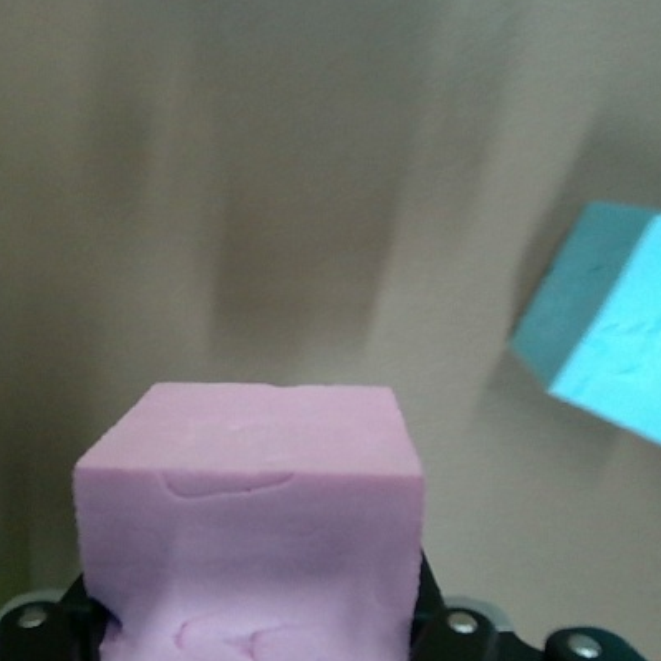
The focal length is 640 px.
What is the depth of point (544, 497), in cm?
27.1
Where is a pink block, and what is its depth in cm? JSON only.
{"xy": [252, 512], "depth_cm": 11.3}
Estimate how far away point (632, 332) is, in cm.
19.2
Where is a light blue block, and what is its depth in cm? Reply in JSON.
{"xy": [660, 328], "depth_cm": 19.1}
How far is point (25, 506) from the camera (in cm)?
29.0
